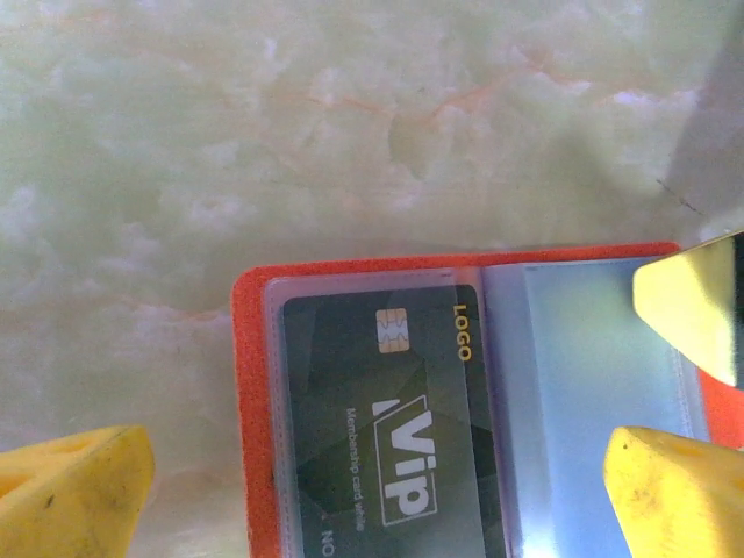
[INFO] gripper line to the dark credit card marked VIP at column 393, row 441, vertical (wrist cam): 2 cm down.
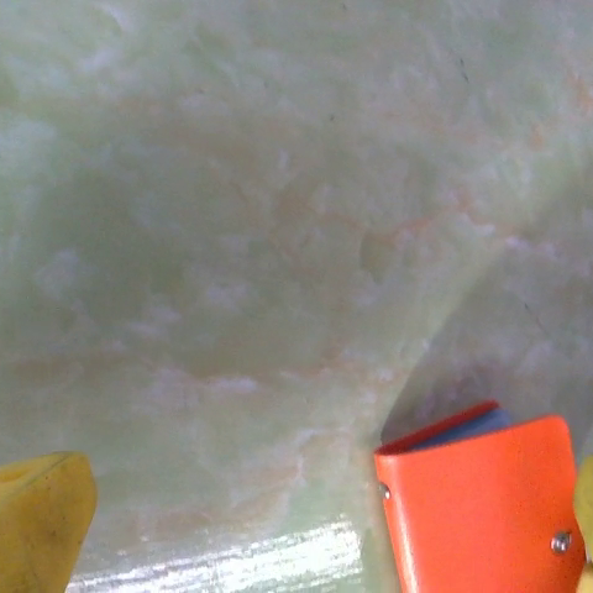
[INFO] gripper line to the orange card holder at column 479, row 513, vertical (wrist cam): 8 cm down.
